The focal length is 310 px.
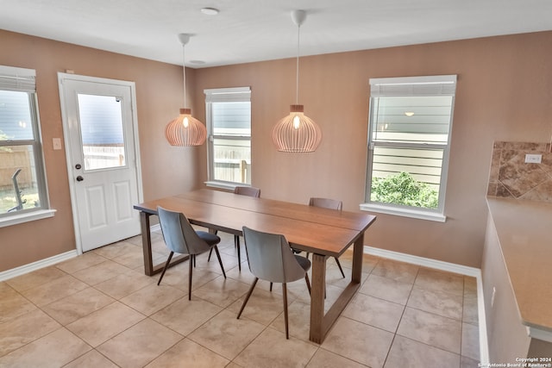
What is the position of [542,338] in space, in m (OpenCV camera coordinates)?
(0.95, 0.55, 1.11)

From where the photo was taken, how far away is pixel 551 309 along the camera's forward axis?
3.77 feet

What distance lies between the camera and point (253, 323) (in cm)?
250

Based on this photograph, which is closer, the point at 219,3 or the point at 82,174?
the point at 219,3

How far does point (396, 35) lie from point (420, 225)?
2.01 m

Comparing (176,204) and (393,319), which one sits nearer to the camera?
(393,319)

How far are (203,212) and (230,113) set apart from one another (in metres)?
2.27

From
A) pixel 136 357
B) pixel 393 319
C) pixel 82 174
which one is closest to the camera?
pixel 136 357

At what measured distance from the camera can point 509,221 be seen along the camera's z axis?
2.25 m

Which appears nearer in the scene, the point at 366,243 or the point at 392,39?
the point at 392,39

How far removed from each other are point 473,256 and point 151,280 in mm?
3351

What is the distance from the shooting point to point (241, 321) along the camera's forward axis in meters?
2.53

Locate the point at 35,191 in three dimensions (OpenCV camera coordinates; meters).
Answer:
(-2.58, 0.08, 3.36)

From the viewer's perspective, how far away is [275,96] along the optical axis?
4.24 metres

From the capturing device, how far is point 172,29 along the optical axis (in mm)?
2883

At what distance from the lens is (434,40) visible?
3.14 meters

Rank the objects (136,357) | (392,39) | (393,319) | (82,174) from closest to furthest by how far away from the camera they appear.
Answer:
(136,357), (393,319), (392,39), (82,174)

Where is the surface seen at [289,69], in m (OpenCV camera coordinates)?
(0.17, -1.50, 4.07)

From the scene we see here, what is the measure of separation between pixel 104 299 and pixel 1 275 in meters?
1.24

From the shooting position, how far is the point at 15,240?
126 inches

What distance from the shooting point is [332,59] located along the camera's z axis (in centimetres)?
374

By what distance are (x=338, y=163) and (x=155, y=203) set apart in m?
2.18

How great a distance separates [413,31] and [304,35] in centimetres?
100
